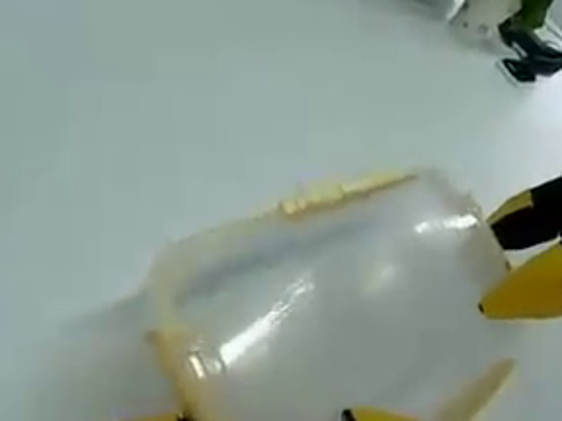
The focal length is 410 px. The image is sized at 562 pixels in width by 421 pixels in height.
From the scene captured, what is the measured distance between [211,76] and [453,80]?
281 millimetres

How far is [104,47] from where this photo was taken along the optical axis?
24.9 centimetres

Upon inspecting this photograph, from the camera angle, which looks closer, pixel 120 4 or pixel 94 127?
pixel 94 127

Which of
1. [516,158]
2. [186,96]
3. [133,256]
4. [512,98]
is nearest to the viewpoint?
[133,256]

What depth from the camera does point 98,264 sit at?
18.8cm

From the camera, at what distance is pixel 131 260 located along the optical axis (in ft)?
0.644

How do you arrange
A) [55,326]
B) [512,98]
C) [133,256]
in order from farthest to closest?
1. [512,98]
2. [133,256]
3. [55,326]

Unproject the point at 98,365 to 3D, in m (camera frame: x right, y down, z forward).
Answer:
(-0.084, 0.070, 0.167)

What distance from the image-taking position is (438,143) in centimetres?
34.2

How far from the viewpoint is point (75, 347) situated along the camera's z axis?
0.544 feet

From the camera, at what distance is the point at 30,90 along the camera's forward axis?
21.4cm

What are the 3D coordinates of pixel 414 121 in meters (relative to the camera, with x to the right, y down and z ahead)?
(0.116, -0.078, 0.342)

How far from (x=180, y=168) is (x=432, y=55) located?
330 mm

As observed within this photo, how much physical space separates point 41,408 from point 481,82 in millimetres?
519

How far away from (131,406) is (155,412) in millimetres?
11

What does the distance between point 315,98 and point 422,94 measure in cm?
13.1

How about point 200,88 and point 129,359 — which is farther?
point 200,88

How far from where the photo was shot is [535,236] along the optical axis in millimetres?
212

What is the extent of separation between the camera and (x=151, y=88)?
0.814 feet

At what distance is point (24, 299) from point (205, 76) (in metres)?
0.183

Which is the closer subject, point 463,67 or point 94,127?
point 94,127

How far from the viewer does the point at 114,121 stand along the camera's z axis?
0.745ft

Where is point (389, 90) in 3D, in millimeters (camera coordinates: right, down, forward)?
(95, -107, 348)
